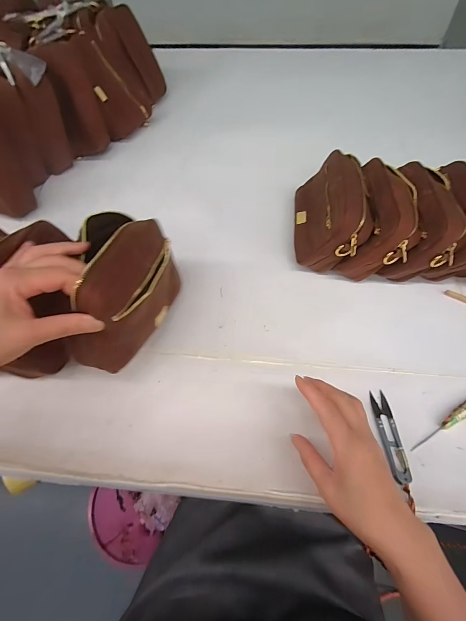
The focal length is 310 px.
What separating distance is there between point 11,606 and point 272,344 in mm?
756

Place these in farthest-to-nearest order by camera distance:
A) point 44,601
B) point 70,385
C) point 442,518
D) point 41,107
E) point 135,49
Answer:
point 135,49 → point 44,601 → point 41,107 → point 70,385 → point 442,518

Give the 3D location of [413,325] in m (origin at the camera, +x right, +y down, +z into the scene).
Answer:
(0.283, 0.023, 0.487)

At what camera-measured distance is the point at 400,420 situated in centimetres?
37.8

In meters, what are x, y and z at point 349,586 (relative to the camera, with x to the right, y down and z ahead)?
(0.158, 0.374, 0.428)

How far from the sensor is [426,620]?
0.244 m

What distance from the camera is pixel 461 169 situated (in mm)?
488

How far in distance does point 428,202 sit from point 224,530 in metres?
0.570

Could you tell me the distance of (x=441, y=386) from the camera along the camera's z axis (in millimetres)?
403

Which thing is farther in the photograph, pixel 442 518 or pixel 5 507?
pixel 5 507

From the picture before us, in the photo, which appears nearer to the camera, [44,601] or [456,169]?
[456,169]

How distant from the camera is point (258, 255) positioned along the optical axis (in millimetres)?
545

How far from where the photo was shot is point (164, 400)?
0.404 m

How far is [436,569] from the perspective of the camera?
25.4cm

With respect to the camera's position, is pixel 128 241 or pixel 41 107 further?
pixel 41 107

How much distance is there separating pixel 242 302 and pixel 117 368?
0.212 meters

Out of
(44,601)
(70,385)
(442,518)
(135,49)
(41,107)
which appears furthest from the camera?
(135,49)

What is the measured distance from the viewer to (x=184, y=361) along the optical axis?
0.429 meters

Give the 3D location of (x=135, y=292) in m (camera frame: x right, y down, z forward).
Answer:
(-0.102, -0.019, 0.325)

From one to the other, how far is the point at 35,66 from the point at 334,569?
0.910m

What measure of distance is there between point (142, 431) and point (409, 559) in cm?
28.9

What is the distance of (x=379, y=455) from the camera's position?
0.913ft

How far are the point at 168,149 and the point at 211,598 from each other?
2.787ft
